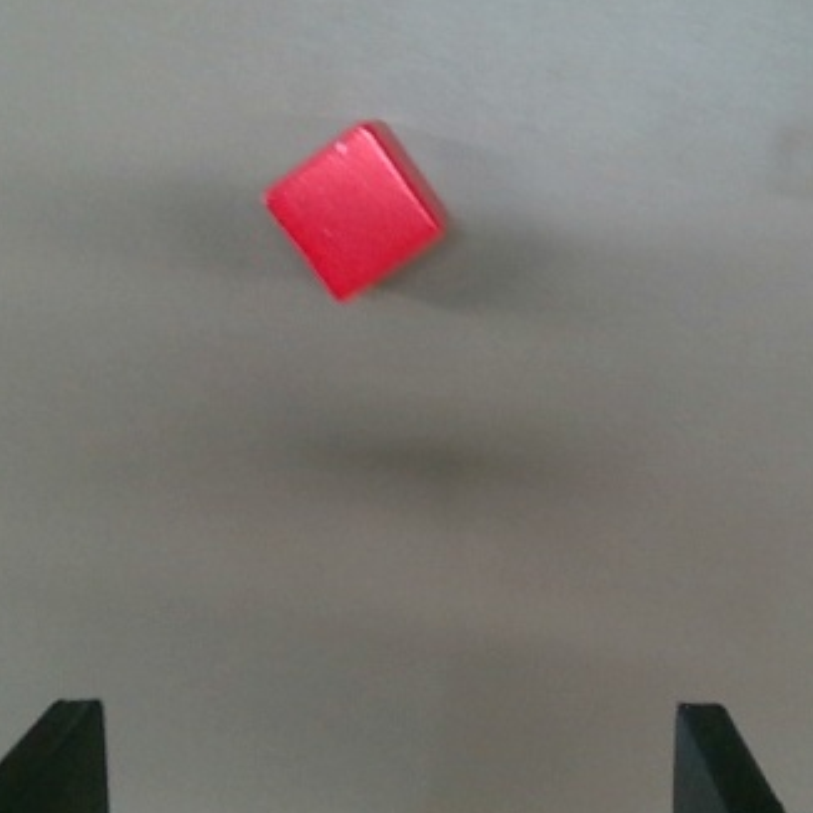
### Quick check: width of the red block at x=360, y=210? Answer in a sentence.
Width-wise, the red block at x=360, y=210 comes in at 52 millimeters.

### Along the viewing direction, how far away is the red block at x=360, y=210? Answer in a sentence.
The camera sees the red block at x=360, y=210 at a depth of 354 millimeters.

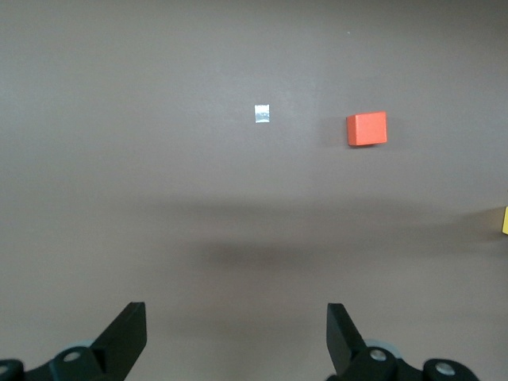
### Along the viewing direction, how far away is the red block at x=366, y=127? Answer in a sentence.
The camera sees the red block at x=366, y=127 at a depth of 491 millimeters.

